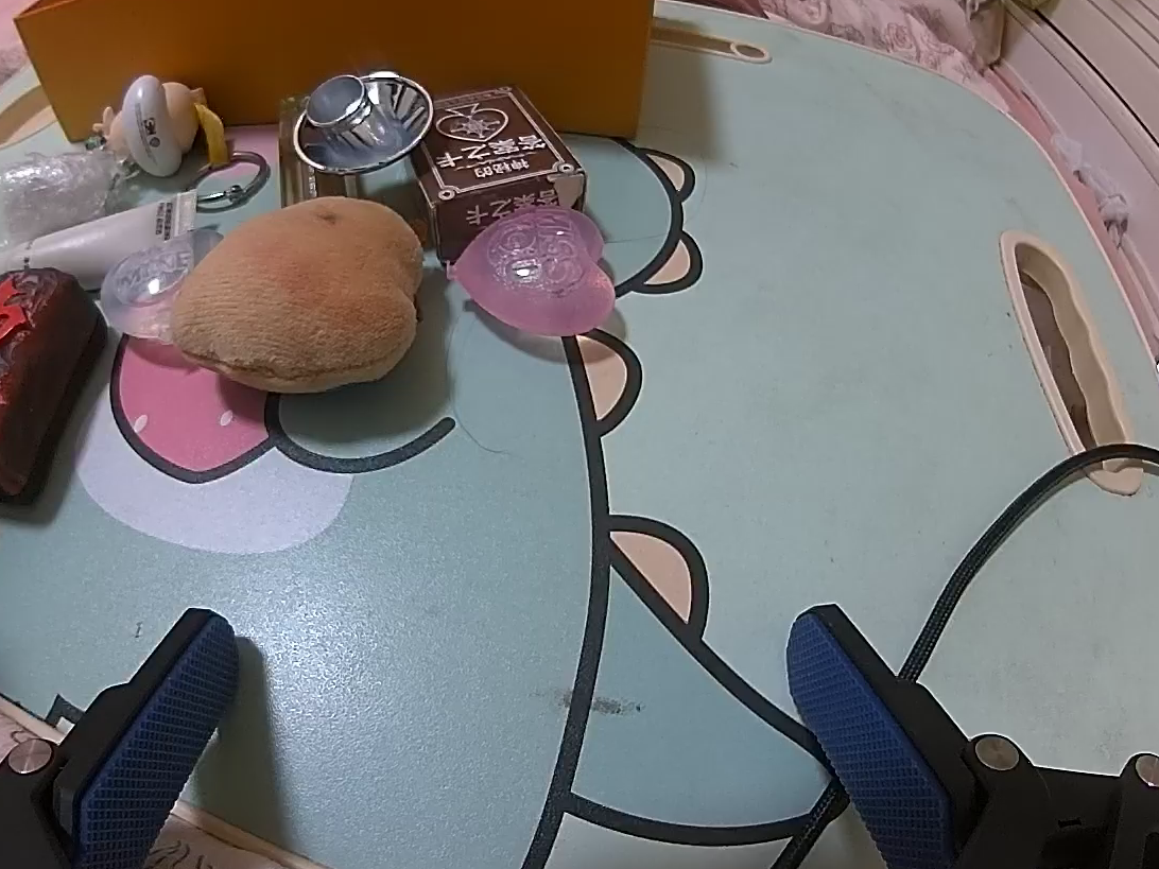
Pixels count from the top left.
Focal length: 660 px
### Please give distance of the pink translucent heart seen at (533, 271) from the tan plush seen at (303, 299). [cm] Roughly is fine. Leave out the unit.
5

### Given the tan plush seen at (303, 299) and the brown printed box, return the one farther from the camera.
brown printed box

### I'm curious how wide the pink translucent heart seen at (533, 271) is. [cm] Roughly is fine. Leave out the unit.
3

